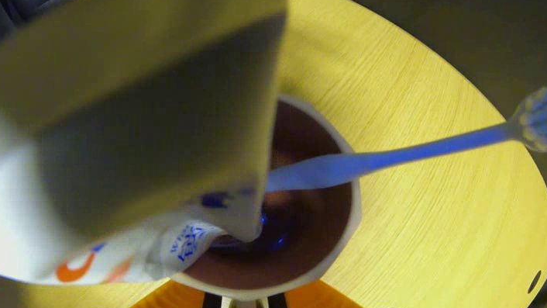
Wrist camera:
**Question:** I'm trying to figure out if the point at (354,164) or the point at (132,295) is closer to the camera. Which?
**Answer:** the point at (354,164)

**Question:** I'm trying to figure out if the point at (308,125) or the point at (401,109) is closer to the camera. Which?
**Answer:** the point at (308,125)

**Question:** I'm trying to figure out if the point at (129,287) or the point at (279,302) is closer to the camera. Which?
**Answer:** the point at (279,302)

**Question:** Estimate the real-world distance between the point at (308,125) and the point at (354,164). Use mm. A rough figure will do.
**Answer:** approximately 26 mm

